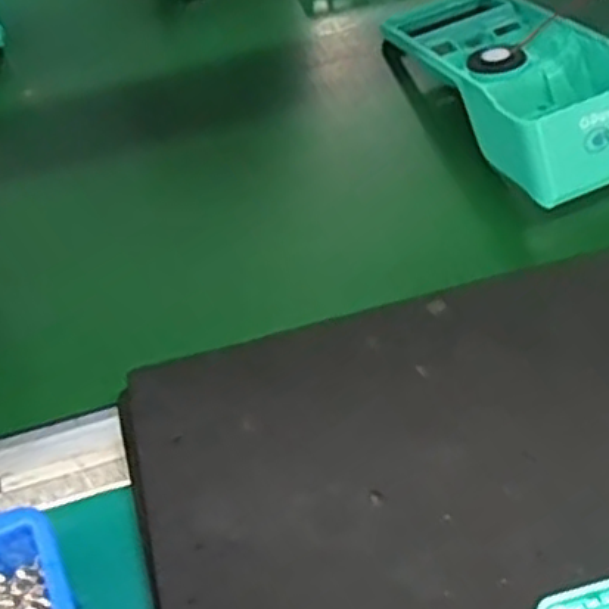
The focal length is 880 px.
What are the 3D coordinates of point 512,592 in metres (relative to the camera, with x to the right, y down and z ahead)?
(0.081, 0.111, 0.334)

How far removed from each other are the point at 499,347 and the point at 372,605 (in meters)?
0.132

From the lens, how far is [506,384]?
1.265 feet

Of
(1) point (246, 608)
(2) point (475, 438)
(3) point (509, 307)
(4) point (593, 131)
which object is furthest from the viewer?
(4) point (593, 131)

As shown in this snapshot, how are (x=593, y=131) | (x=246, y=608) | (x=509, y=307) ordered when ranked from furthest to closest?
(x=593, y=131)
(x=509, y=307)
(x=246, y=608)

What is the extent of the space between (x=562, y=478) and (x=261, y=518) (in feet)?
0.411

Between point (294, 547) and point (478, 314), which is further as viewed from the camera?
point (478, 314)

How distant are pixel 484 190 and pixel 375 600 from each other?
10.23 inches

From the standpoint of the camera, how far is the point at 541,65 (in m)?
0.515

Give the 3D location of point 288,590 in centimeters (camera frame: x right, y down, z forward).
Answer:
(-0.6, 11.0, 33.2)

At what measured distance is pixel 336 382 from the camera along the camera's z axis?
38.6 centimetres

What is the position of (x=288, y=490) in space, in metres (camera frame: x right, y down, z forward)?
(-0.006, 0.075, 0.351)

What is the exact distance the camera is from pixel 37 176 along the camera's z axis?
55.4 cm

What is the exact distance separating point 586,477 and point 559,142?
17.9 cm

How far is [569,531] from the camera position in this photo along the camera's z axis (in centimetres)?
34.6

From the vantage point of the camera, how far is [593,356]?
389 mm

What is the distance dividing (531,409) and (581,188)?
0.139m

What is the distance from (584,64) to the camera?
0.505 meters

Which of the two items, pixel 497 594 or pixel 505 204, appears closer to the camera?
pixel 497 594

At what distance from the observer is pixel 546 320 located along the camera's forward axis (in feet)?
1.319

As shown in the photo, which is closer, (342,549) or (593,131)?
(342,549)

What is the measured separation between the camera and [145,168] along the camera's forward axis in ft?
1.852

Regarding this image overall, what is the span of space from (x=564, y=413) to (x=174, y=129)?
0.324 metres
